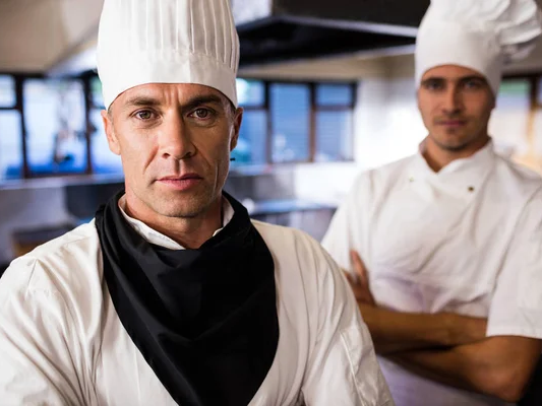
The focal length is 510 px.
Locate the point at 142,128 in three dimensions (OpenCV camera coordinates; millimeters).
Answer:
(-240, -140, 972)

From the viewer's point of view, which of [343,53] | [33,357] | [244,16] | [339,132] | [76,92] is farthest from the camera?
[339,132]

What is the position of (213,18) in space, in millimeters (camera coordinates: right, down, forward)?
(-115, -367, 1026)

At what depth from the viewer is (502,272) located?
4.57 ft

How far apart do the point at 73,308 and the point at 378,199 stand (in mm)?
1022

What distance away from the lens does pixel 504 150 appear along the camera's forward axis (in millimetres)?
5934

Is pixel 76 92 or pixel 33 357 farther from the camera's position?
pixel 76 92

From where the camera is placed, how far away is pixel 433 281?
1.52 meters

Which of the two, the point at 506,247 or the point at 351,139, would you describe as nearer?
the point at 506,247

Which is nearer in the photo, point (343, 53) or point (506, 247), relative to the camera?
point (506, 247)

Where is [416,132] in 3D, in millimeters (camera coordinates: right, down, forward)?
(2225, -1081, 7814)

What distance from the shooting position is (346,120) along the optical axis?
27.9 feet

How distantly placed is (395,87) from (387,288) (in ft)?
23.7

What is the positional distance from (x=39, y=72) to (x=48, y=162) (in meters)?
1.05

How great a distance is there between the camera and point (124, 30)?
0.99m

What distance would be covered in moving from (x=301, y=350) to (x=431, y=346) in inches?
19.8

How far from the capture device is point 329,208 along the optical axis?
21.2 ft

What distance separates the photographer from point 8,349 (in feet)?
2.83

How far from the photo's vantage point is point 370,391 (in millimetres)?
1089

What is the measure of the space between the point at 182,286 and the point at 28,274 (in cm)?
27

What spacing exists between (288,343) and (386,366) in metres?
0.65

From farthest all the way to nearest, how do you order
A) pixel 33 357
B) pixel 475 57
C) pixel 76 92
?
1. pixel 76 92
2. pixel 475 57
3. pixel 33 357

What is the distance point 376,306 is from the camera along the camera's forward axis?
154cm
